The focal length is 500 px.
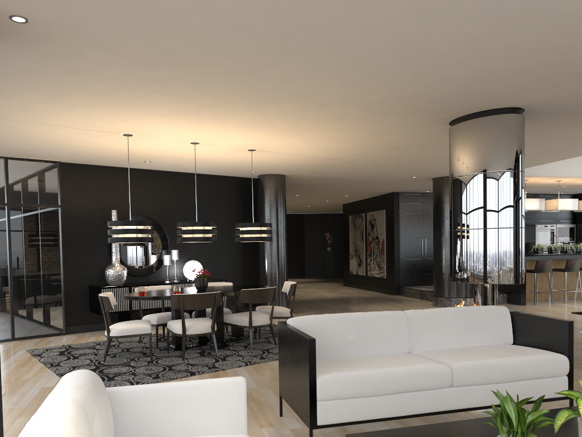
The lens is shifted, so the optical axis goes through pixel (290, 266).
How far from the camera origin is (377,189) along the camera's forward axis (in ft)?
41.6

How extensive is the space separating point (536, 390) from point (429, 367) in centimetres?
89

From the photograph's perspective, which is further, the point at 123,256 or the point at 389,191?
the point at 389,191

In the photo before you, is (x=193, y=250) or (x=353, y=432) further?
(x=193, y=250)

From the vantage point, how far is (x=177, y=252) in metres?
8.84

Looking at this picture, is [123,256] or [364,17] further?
[123,256]

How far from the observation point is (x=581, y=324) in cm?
806

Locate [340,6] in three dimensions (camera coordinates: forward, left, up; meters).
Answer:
(2.96, -0.29, 1.53)

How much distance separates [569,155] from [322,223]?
1338cm

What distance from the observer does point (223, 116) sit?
5.37 m

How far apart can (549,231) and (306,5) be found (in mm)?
13745

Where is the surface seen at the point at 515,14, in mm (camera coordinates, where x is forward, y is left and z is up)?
(3105, -1391, 1558)

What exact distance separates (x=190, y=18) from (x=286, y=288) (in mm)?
4995

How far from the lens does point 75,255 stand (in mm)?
8076

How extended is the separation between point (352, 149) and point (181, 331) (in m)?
3.61

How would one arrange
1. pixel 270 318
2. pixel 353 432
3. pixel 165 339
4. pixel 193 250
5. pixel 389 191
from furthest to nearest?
1. pixel 389 191
2. pixel 193 250
3. pixel 165 339
4. pixel 270 318
5. pixel 353 432

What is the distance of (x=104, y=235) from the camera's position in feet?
27.4

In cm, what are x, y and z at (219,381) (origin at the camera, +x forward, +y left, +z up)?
(221, 31, -50)

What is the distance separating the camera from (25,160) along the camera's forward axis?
7602 mm

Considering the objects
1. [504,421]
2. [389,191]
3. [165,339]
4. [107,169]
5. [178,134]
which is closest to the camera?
[504,421]

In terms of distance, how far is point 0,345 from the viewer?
282 inches

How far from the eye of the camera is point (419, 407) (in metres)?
3.35

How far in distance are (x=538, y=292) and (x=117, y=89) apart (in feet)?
31.6
